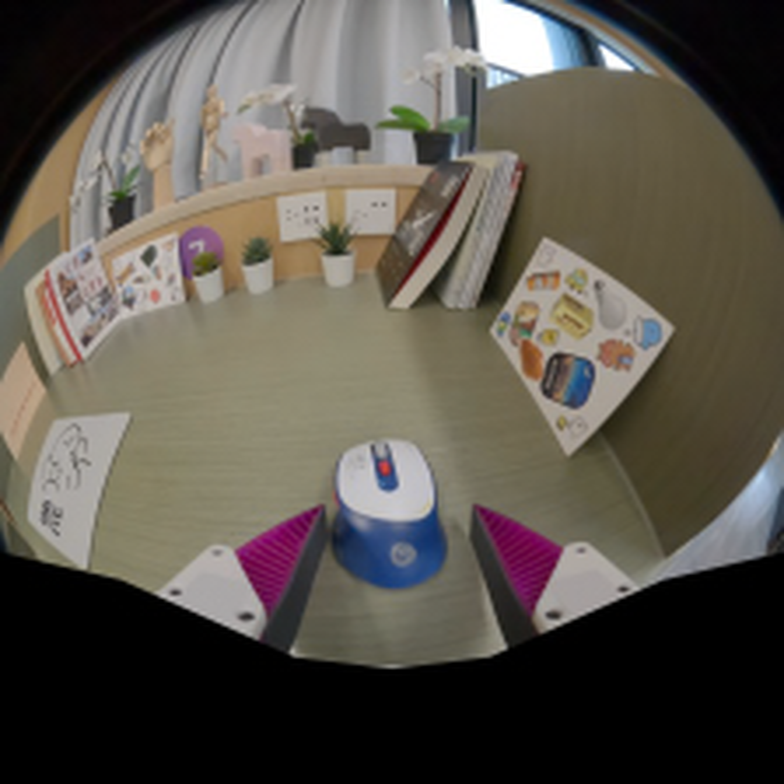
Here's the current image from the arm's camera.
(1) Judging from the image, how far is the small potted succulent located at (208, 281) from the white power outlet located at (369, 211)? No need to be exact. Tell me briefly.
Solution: I'd say 31 cm.
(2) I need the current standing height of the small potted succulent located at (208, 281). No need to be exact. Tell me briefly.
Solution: It's 9 cm tall.
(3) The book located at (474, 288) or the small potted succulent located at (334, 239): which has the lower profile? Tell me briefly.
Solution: It's the small potted succulent.
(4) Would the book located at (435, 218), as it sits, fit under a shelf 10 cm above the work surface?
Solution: no
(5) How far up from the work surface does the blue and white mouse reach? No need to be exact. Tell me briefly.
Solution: Its top is 4 cm up.
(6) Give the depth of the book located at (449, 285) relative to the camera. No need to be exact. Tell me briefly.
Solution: It's about 42 cm away.
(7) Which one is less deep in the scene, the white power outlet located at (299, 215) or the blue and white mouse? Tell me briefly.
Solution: The nearer one is the blue and white mouse.
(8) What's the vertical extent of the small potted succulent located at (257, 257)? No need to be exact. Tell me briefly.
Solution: I'd say 9 cm.
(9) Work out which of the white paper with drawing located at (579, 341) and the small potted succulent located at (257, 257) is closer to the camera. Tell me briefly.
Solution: The white paper with drawing is closer.
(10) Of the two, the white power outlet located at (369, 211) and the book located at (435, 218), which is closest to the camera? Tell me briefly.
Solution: Going with the book.
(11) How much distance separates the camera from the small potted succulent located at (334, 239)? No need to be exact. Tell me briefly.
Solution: Its depth is about 46 cm.
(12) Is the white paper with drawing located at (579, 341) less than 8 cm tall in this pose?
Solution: no
